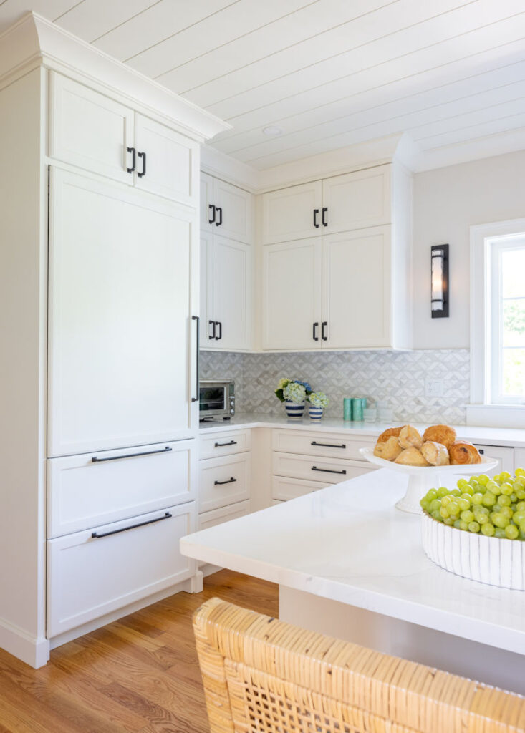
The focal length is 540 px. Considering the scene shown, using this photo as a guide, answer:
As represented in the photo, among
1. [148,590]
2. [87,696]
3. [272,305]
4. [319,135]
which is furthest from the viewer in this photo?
[272,305]

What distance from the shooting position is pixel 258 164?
3648mm

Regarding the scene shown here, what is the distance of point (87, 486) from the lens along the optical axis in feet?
7.72

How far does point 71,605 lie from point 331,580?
183cm

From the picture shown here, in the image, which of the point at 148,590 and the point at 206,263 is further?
the point at 206,263

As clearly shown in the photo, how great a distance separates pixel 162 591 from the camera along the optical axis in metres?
2.82

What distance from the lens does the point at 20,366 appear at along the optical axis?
2250 millimetres

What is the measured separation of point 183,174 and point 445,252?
1691 mm

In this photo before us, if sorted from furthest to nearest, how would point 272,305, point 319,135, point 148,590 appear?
point 272,305
point 319,135
point 148,590

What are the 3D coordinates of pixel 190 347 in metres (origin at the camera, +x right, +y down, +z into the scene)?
(-0.39, -0.10, 2.90)

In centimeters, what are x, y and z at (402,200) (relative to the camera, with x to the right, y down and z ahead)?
(88, -104, 337)

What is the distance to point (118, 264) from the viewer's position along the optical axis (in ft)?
8.20

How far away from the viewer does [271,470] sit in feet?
11.4

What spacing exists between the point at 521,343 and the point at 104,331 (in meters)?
2.42

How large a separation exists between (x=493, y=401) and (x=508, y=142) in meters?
1.53

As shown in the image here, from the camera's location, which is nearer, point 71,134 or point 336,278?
point 71,134

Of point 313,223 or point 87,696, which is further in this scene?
point 313,223

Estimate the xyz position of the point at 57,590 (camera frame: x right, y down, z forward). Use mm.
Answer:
(-852, 931, 2232)

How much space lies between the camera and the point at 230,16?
6.77ft

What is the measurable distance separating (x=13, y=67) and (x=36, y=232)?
729 mm

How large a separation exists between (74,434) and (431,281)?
237 centimetres

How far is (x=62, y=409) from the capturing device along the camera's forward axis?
7.36ft

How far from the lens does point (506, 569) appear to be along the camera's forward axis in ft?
2.78
